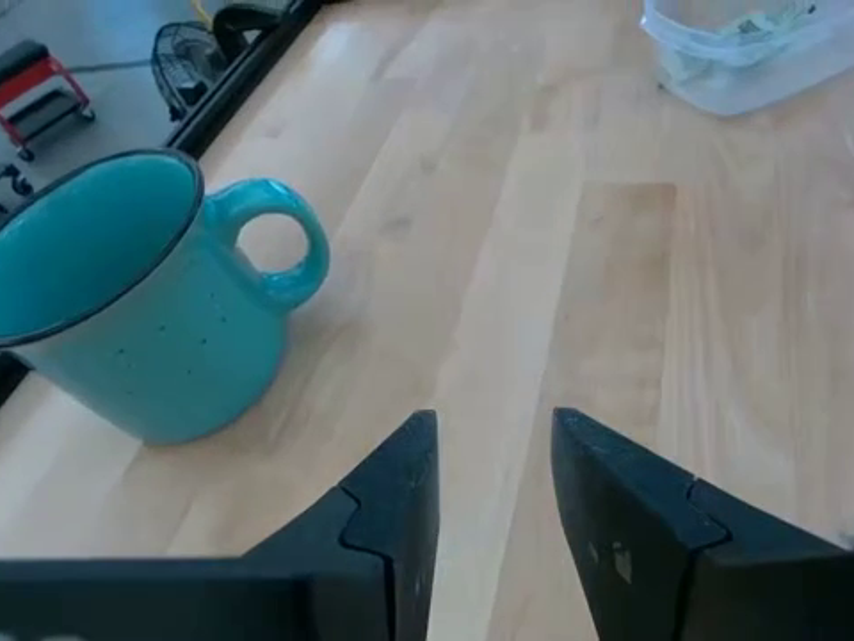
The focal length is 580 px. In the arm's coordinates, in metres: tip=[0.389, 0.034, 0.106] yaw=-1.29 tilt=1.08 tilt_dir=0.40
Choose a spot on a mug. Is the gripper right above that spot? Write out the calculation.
Mug: at (82, 287)
Going straight down, the gripper lands at: (542, 601)
Offset right in the image ≈ -0.197 m
Offset up in the image ≈ 0.135 m
Image right, in the arm's axes = (cos(yaw), sin(yaw)) = (cos(-1.29), sin(-1.29)) = (0.277, -0.961)
Image up, in the arm's axes = (-sin(yaw), cos(yaw)) = (0.961, 0.277)
Move = offset right * image right + offset up * image up = -0.197 * (0.277, -0.961) + 0.135 * (0.961, 0.277) = (0.075, 0.227) m
Target = tip + move = (0.389, 0.034) + (0.075, 0.227) = (0.464, 0.261) m
Length of the move = sqrt(0.075^2 + 0.227^2) = 0.239 m
Lined up (within 0.02 m)? 0.239 >= 0.02, so no
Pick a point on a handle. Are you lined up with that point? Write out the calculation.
Handle: at (257, 196)
Going straight down, the gripper lands at: (542, 601)
Offset right in the image ≈ -0.100 m
Offset up in the image ≈ 0.151 m
Image right, in the arm's axes = (cos(yaw), sin(yaw)) = (cos(-1.29), sin(-1.29)) = (0.277, -0.961)
Image up, in the arm's axes = (-sin(yaw), cos(yaw)) = (0.961, 0.277)
Move = offset right * image right + offset up * image up = -0.100 * (0.277, -0.961) + 0.151 * (0.961, 0.277) = (0.117, 0.138) m
Target = tip + move = (0.389, 0.034) + (0.117, 0.138) = (0.506, 0.172) m
Length of the move = sqrt(0.117^2 + 0.138^2) = 0.181 m
Lined up (within 0.02 m)? 0.181 >= 0.02, so no
